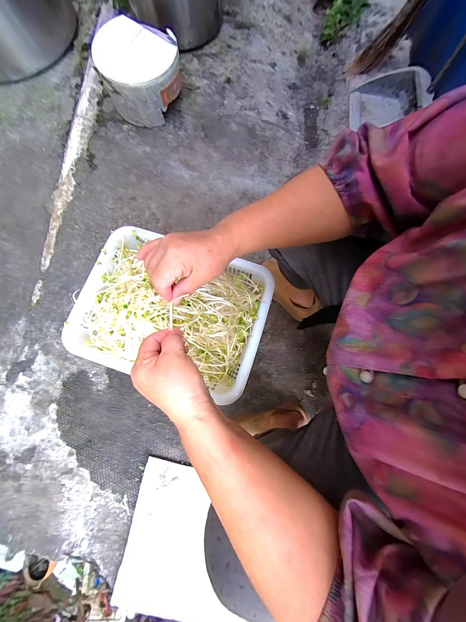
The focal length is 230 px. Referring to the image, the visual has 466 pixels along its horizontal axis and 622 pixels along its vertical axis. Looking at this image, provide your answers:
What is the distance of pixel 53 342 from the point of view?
29.24 inches

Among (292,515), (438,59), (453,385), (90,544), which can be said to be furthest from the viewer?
(438,59)

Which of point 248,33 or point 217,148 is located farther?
point 248,33

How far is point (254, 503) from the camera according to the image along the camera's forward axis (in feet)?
0.651

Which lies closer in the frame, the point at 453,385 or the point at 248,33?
the point at 453,385

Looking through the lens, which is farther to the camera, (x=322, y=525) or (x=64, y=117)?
(x=64, y=117)

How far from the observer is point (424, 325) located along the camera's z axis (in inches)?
7.66

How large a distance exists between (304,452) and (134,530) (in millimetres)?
601

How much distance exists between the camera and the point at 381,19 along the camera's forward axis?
115.3cm

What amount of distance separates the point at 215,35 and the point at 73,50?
664 mm

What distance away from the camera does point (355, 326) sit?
247mm

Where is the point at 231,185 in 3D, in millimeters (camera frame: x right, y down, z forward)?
(-4, -493, 892)

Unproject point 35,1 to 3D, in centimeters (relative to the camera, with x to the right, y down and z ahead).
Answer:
(-80.2, -125.9, 92.3)

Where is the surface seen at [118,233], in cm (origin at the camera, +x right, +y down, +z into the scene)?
(-23.3, -15.8, 46.0)

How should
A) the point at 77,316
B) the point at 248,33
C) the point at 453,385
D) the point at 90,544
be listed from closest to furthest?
the point at 453,385
the point at 77,316
the point at 90,544
the point at 248,33

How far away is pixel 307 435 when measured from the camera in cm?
36.2

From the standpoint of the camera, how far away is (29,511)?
2.111 feet

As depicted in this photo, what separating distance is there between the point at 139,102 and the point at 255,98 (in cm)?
50.5

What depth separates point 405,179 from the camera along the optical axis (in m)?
0.217

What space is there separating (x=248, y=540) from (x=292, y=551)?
0.036 meters

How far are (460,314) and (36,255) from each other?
111.1cm

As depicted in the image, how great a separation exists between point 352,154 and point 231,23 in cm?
154.1

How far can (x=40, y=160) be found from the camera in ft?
3.017
